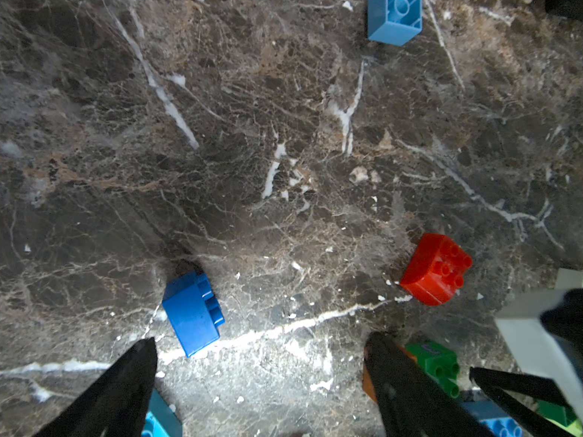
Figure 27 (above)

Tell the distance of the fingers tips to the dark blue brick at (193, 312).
2.0 inches
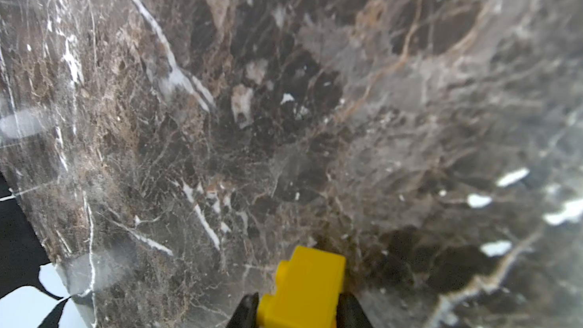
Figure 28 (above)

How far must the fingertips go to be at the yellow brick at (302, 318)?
0.6 inches
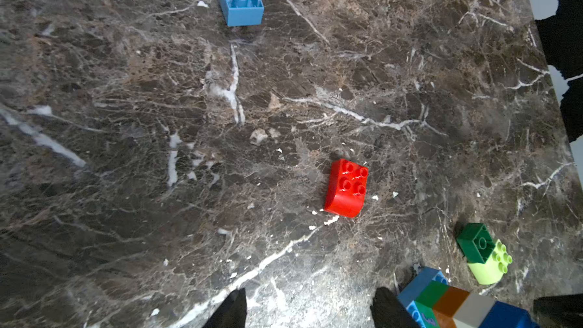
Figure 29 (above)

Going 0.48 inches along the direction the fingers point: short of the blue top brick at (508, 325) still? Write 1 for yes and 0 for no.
1
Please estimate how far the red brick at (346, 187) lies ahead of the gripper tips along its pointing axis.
4.4 inches
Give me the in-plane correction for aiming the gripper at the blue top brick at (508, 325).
Right by 5.6 inches, down by 2.8 inches
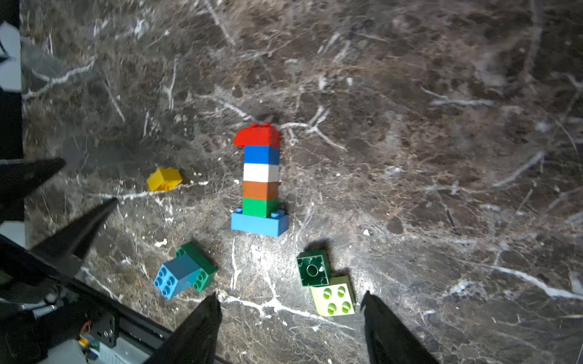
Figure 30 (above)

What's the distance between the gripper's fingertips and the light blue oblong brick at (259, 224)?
5.9 inches
